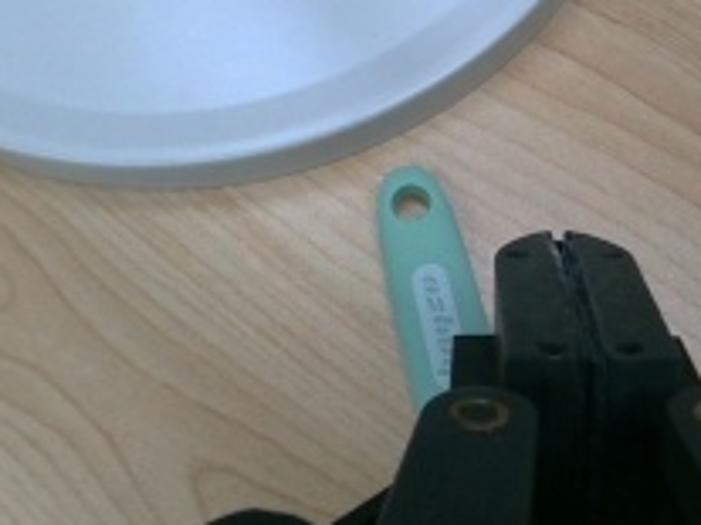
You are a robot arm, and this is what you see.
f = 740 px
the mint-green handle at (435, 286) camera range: 143 mm
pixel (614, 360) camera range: 73 mm
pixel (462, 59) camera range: 151 mm
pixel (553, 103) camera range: 156 mm
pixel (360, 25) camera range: 158 mm
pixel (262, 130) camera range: 155 mm
